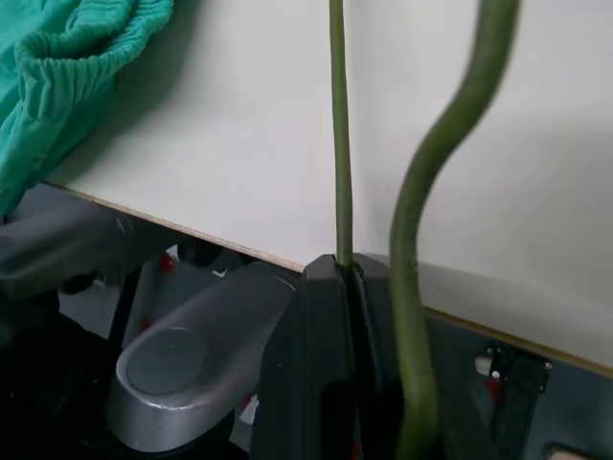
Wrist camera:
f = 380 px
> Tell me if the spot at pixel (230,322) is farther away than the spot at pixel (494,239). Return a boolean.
True
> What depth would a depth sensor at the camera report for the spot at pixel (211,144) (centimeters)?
Its depth is about 13.0cm.
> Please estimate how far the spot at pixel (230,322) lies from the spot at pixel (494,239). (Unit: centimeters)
Best guess: 23.7cm.
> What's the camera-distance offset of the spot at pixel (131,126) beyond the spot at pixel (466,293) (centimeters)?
5.4cm, approximately.
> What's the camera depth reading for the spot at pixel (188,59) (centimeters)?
The camera is 13.7cm from the spot at pixel (188,59).
